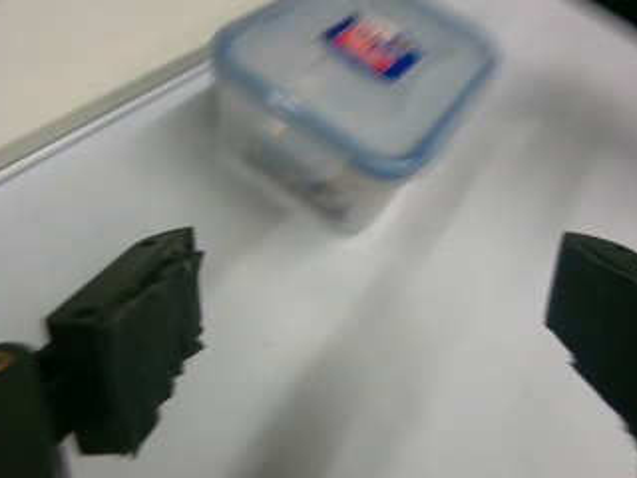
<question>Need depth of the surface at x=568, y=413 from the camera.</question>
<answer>17.6cm.</answer>
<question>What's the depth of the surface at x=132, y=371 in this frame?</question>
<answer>7.2cm.</answer>
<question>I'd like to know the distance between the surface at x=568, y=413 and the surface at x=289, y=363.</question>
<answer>11.9cm.</answer>
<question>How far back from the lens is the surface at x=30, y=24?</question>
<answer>20.3cm.</answer>
